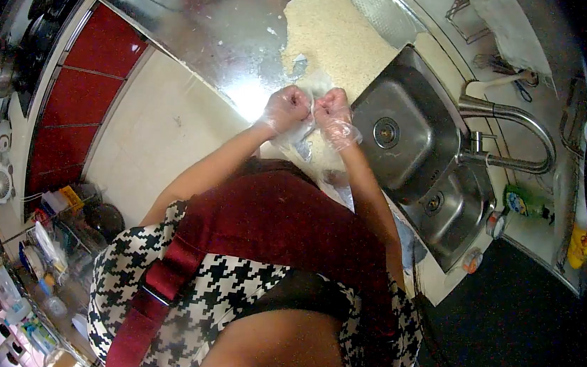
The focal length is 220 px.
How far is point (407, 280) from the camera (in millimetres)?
612

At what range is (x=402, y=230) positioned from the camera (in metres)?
0.574

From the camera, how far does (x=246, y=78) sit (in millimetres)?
469

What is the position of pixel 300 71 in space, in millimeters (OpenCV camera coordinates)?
(23, -265, 470)

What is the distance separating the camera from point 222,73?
46.5 centimetres

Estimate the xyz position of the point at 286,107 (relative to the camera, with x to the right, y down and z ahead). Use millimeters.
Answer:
(-12, -138, 381)

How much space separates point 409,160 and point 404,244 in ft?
1.061

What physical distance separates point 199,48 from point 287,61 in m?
0.232

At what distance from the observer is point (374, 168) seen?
74.4 cm

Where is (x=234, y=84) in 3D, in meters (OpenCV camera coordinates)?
(-0.138, -0.238, 0.472)

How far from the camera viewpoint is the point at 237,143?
1.176 ft

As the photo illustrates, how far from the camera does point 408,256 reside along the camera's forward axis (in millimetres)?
591

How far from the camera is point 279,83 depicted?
0.471m

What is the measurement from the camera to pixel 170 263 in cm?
15.9
